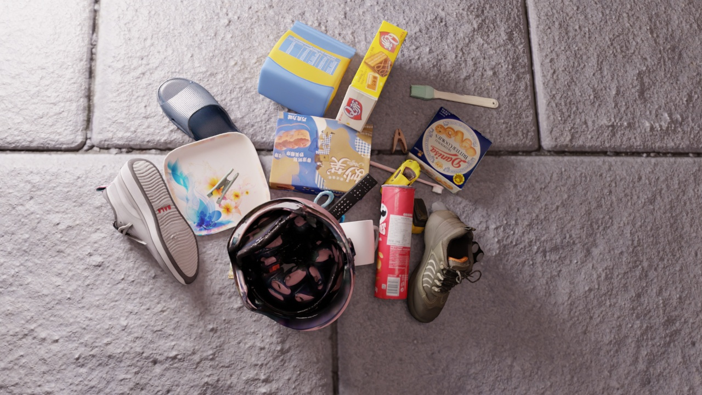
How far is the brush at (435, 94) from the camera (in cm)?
117.8
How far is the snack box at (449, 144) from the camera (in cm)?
113.2
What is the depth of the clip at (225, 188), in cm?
100.4
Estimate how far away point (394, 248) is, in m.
1.00
